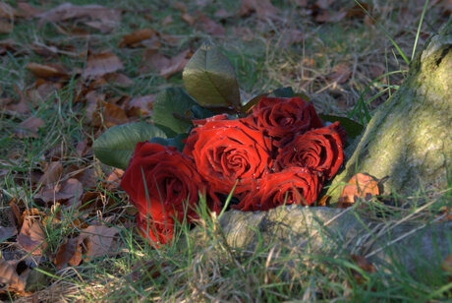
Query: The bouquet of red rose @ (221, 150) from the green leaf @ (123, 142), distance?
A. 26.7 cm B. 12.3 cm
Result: B. 12.3 cm
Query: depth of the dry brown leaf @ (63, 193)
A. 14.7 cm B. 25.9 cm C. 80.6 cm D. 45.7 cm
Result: C. 80.6 cm
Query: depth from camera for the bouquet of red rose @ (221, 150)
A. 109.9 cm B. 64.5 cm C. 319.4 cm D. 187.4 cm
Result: B. 64.5 cm
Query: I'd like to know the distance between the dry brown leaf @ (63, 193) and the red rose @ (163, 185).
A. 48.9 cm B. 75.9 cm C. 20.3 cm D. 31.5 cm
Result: C. 20.3 cm
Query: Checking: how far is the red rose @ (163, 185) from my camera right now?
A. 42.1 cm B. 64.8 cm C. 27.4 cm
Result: B. 64.8 cm
